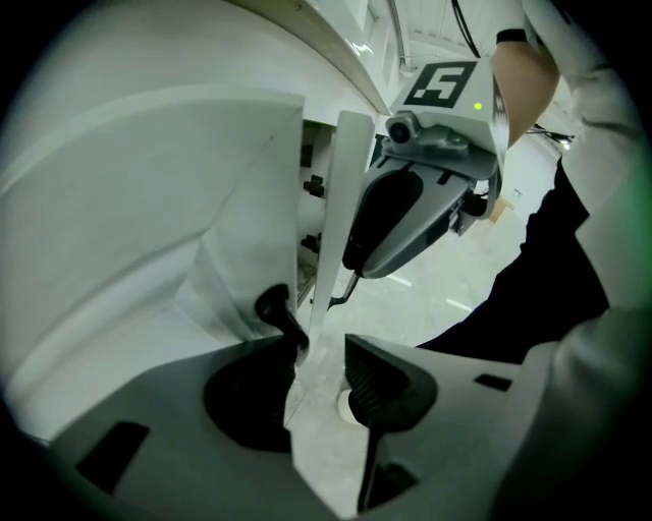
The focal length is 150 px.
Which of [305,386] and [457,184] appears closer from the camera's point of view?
[457,184]

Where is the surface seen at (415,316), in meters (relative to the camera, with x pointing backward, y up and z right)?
(-0.727, -0.303, 0.479)

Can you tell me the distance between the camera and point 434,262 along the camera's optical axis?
108.4 centimetres

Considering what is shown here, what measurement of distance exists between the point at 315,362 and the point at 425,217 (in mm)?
622

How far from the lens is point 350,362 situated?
0.100m

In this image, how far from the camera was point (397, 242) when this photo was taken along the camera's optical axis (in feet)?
0.301

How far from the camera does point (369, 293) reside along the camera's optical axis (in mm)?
798

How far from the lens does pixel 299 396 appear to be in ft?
1.426

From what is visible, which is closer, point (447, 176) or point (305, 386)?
point (447, 176)

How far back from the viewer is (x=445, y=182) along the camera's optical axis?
3.12 inches

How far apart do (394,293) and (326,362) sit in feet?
1.724

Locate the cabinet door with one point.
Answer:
(341, 193)

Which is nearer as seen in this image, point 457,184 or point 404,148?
point 457,184

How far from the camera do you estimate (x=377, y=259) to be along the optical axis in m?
0.098

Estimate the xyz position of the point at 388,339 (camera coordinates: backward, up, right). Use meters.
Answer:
(-0.628, -0.361, 0.288)

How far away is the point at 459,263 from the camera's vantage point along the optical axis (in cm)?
113.6

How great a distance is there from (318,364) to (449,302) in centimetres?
88.9

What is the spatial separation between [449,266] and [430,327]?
688mm
